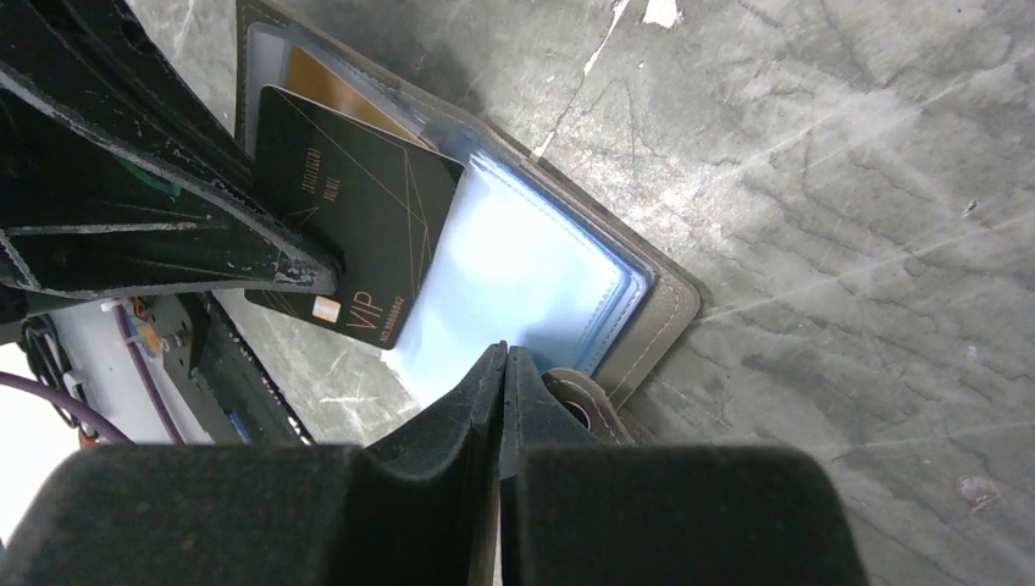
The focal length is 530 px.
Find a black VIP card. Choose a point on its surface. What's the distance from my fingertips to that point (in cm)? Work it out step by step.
Where the fingertips would meet: pixel (506, 357), depth ≈ 14.9 cm
Black VIP card: pixel (357, 186), depth ≈ 15.2 cm
Forward = object depth - fingertip depth = 15.2 - 14.9 = 0.3 cm
Right of the fingertips ≈ -4.3 cm
Down from the fingertips ≈ -4.9 cm
Distance = √(forward² + right² + down²) = √(0.3² + (-4.3)² + (-4.9)²) = 6.5 cm
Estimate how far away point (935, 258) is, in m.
0.093
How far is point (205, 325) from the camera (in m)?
0.323
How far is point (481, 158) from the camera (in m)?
0.146
